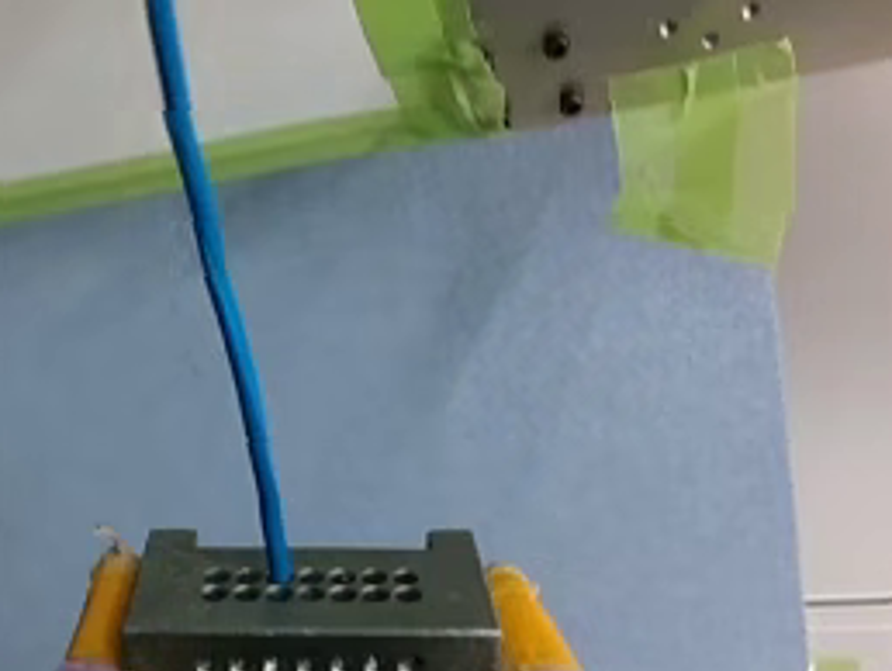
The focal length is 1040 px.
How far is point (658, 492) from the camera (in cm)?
69.1
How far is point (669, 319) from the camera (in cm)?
63.2
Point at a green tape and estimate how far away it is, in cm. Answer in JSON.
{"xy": [703, 112], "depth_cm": 43.9}
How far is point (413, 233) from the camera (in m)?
0.61
